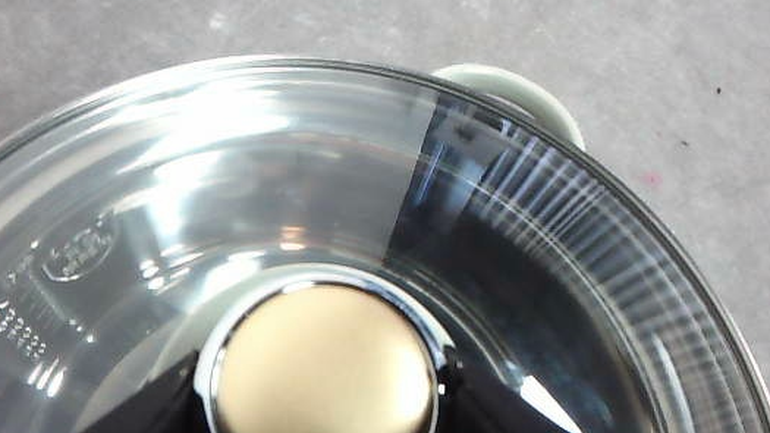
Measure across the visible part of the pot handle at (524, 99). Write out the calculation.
Real size ~ 5.0 cm
Edges: (457, 65), (579, 127)
Size in pixels = sqrt((579 - 457)**2 + (127 - 65)**2) = 137 px
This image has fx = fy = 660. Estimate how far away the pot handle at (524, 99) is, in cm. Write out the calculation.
Depth = focal length * real size / size in pixels = 660 * 5.0 / 137 = 24.1 cm
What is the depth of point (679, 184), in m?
0.386
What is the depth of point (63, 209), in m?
0.203
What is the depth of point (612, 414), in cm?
21.2
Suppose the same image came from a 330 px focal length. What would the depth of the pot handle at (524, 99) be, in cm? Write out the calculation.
Depth = focal length * real size / size in pixels = 330 * 5.0 / 137 = 12.0 cm
